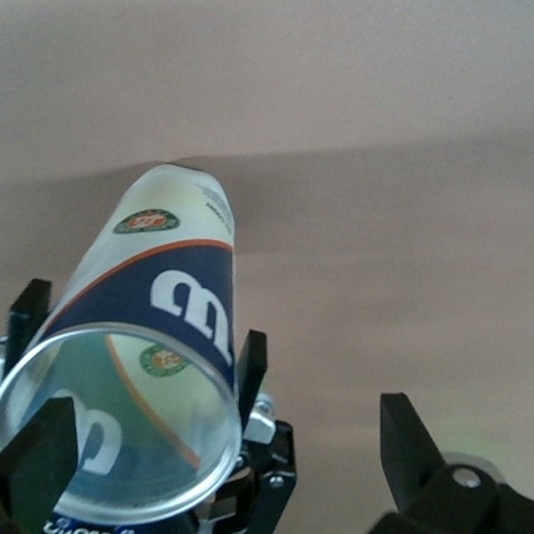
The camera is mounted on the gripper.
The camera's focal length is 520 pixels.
### how far do the fingers have to go forward to get to the can at [151, 450]
Give it in centimetres.
approximately 2.2 cm

### For the fingers to point straight at the can at [151, 450], how much horizontal and vertical travel is needed, in centimetres?
left: 3.0 cm, then down: 2.9 cm

